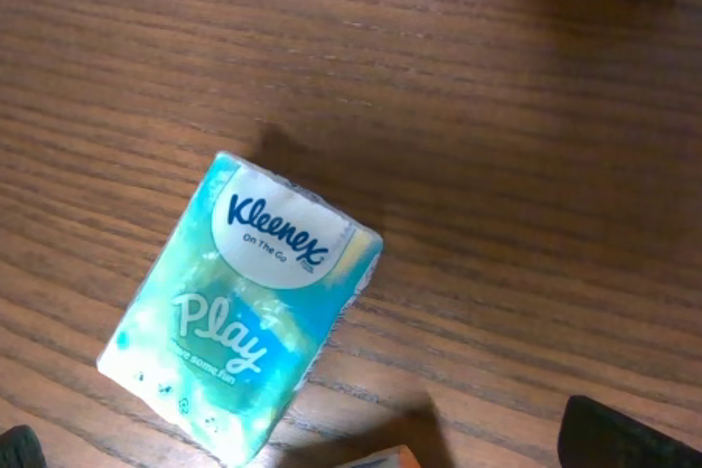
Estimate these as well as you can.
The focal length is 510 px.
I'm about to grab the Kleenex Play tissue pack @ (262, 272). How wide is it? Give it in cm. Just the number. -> 5.0
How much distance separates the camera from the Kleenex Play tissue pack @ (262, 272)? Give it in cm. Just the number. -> 13.1
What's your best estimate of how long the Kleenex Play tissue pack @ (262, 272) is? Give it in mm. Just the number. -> 72
